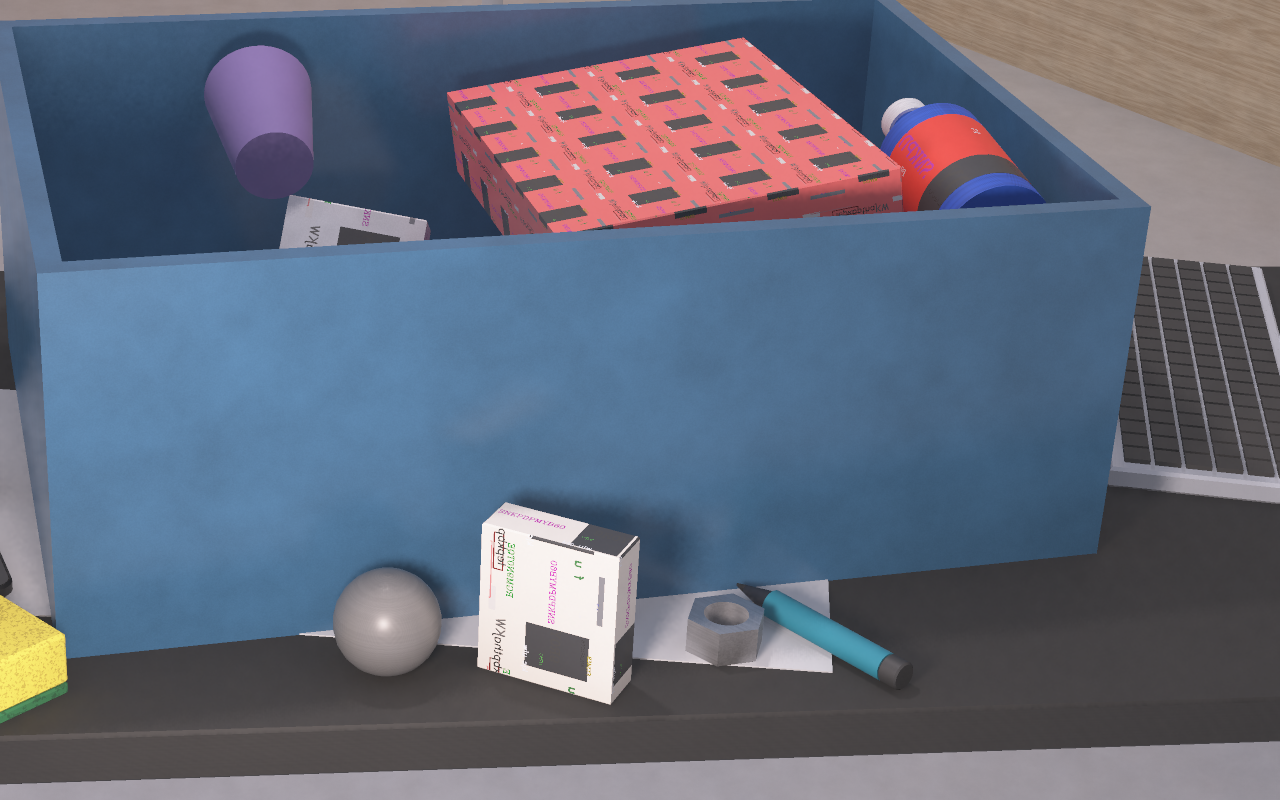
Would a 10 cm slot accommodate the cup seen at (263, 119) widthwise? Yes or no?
yes
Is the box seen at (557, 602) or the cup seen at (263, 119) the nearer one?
the box
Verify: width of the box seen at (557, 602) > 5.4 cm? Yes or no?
yes
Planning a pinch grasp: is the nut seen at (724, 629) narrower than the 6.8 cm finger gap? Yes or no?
yes
